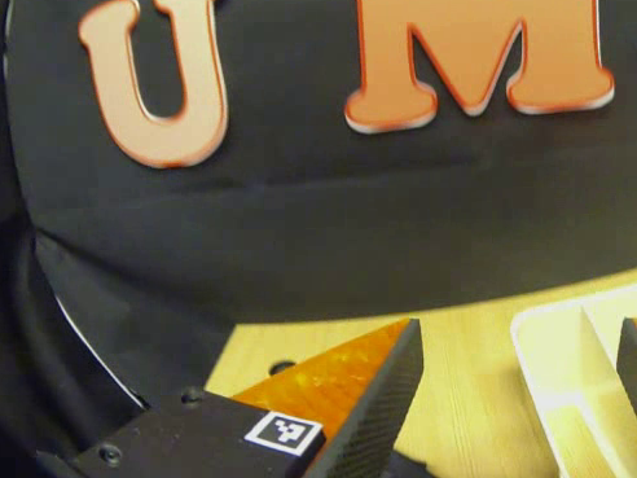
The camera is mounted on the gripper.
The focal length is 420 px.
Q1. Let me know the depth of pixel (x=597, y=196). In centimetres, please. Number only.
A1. 52.7

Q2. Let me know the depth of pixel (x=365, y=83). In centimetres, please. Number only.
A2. 51.1

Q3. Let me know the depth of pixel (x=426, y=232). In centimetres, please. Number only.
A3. 64.2

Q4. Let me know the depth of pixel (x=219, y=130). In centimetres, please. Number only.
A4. 61.8

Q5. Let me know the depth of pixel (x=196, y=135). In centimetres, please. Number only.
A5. 63.5

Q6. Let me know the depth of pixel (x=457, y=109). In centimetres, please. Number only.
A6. 50.4

